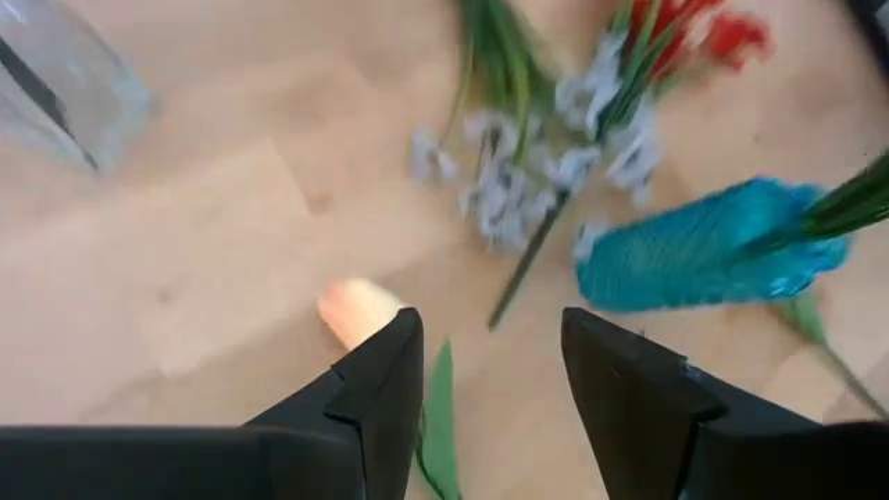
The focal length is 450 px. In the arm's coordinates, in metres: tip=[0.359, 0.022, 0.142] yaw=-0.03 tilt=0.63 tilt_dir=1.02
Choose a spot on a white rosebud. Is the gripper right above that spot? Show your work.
White rosebud: pixel (357, 309)
Where the gripper would land: (374, 337)
Gap right in the picture: about -0.012 m
Gap up in the picture: about 0.015 m
Picture right, in the arm's axes = (cos(yaw), sin(yaw)) = (cos(-0.03), sin(-0.03)) = (1.000, -0.030)
Picture up, in the arm's axes = (-sin(yaw), cos(yaw)) = (0.030, 1.000)
Move = gap right * picture right + gap up * picture up = -0.012 * (1.000, -0.030) + 0.015 * (0.030, 1.000) = (-0.012, 0.015) m
Goal = tip + move = (0.359, 0.022) + (-0.012, 0.015) = (0.347, 0.037) m
Length of the move = sqrt((-0.012)^2 + 0.015^2) = 0.019 m
Lined up (within 0.02 m)? 0.019 < 0.02, so yes
